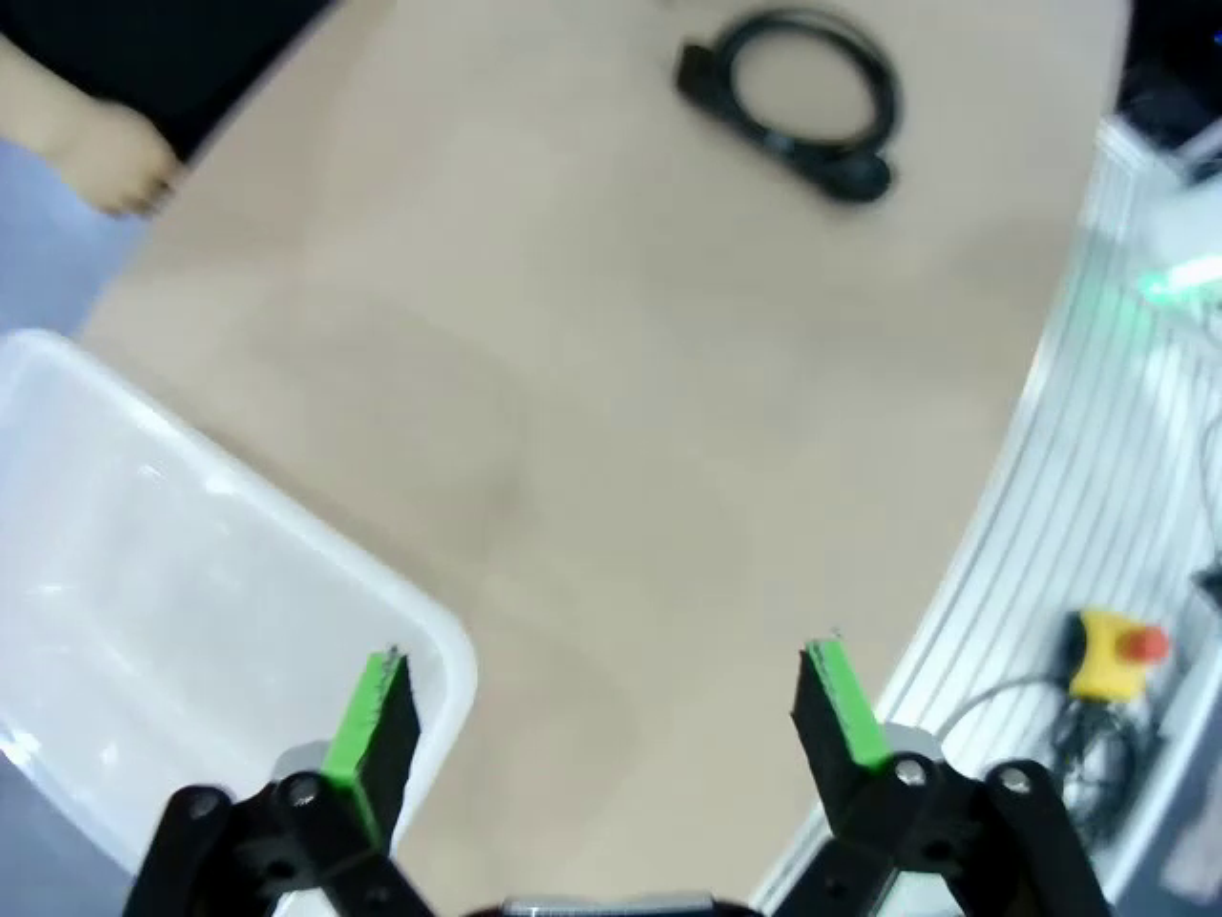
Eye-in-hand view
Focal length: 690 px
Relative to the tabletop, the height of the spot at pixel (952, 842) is 0.307 metres.
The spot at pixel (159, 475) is 0.016 metres above the tabletop.
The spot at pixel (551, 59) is 0.000 metres above the tabletop.
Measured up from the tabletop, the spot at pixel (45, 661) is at 0.027 metres.
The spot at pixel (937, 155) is 0.000 metres above the tabletop.
